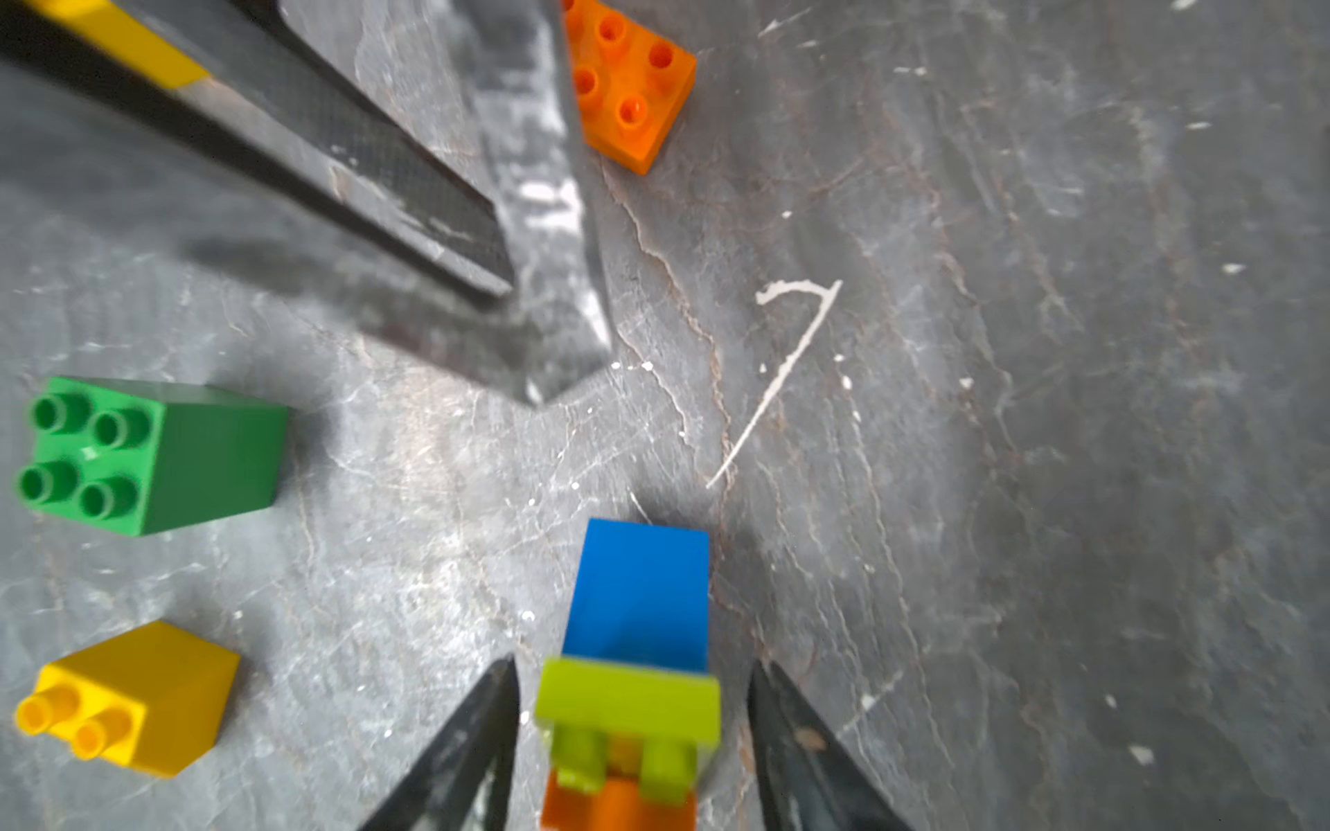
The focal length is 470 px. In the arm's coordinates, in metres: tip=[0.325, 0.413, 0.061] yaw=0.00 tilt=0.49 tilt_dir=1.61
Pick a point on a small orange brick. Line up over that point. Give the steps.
Small orange brick: pixel (634, 73)
Going straight down, the gripper lands at: (643, 683)
Gap right in the picture: about -0.003 m
Gap up in the picture: about 0.143 m
Picture right, in the arm's axes = (cos(yaw), sin(yaw)) = (cos(0.00), sin(0.00)) = (1.000, 0.000)
Picture up, in the arm's axes = (-sin(yaw), cos(yaw)) = (0.000, 1.000)
Move = gap right * picture right + gap up * picture up = -0.003 * (1.000, 0.000) + 0.143 * (0.000, 1.000) = (-0.003, 0.143) m
Goal = tip + move = (0.325, 0.413) + (-0.003, 0.143) = (0.322, 0.556) m
Length of the move = sqrt((-0.003)^2 + 0.143^2) = 0.143 m
Lined up already (within 0.02 m)? 0.143 >= 0.02, so no
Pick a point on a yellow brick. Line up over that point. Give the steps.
Yellow brick: pixel (131, 699)
Going straight down, the gripper lands at: (643, 683)
Gap right in the picture: about -0.139 m
Gap up in the picture: about -0.021 m
Picture right, in the arm's axes = (cos(yaw), sin(yaw)) = (cos(0.00), sin(0.00)) = (1.000, 0.000)
Picture up, in the arm's axes = (-sin(yaw), cos(yaw)) = (0.000, 1.000)
Move = gap right * picture right + gap up * picture up = -0.139 * (1.000, 0.000) + (-0.021) * (0.000, 1.000) = (-0.139, -0.021) m
Goal = tip + move = (0.325, 0.413) + (-0.139, -0.021) = (0.186, 0.392) m
Length of the move = sqrt((-0.139)^2 + (-0.021)^2) = 0.141 m
Lined up already (within 0.02 m)? 0.141 >= 0.02, so no
